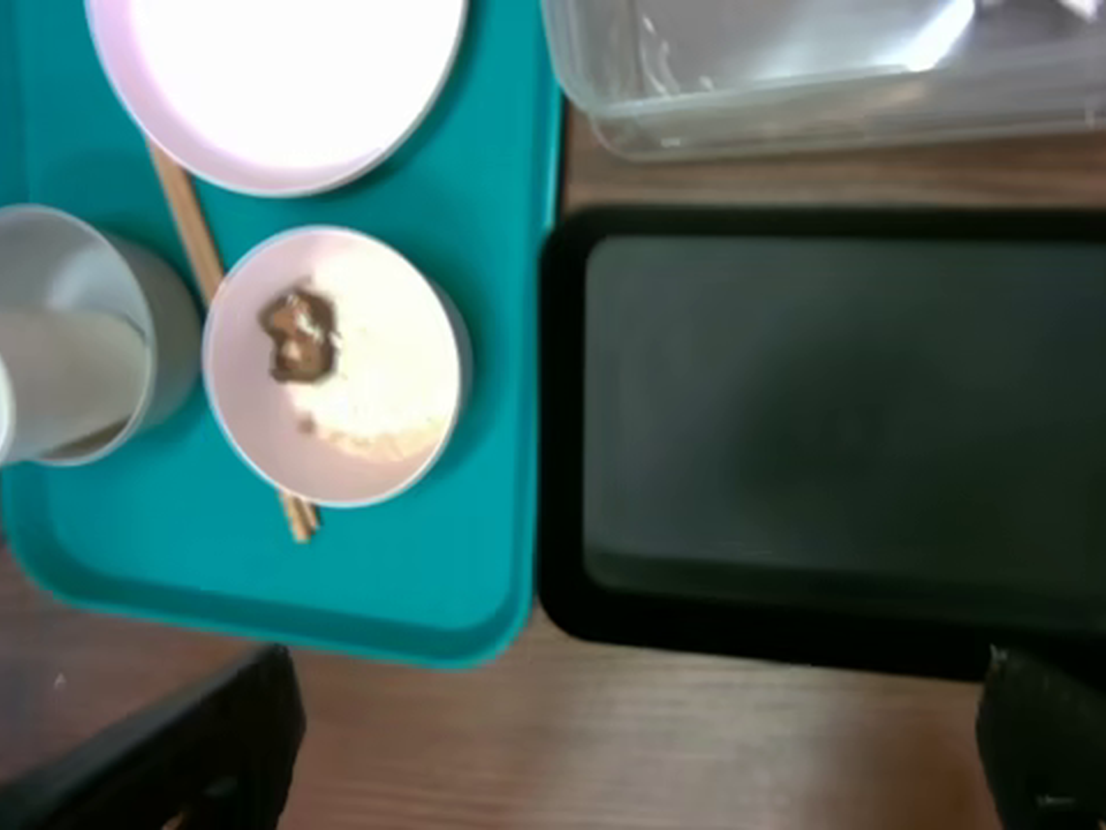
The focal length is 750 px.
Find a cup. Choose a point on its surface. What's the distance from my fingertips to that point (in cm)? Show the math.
Where the fingertips would meet: pixel (634, 687), depth ≈ 9.5 cm
Cup: pixel (26, 376), depth ≈ 30.6 cm
Forward = object depth − fingertip depth = 30.6 − 9.5 = 21.1 cm
Right of the fingertips ≈ -25.2 cm
Down from the fingertips ≈ -4.9 cm
Total distance = √(forward² + right² + down²) = √(21.1² + (-25.2)² + (-4.9)²) = 33.2 cm
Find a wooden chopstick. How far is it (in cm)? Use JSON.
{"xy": [185, 217], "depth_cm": 36.7}
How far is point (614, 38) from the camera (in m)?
0.318
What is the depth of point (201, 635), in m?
0.412
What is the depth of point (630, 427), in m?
0.348
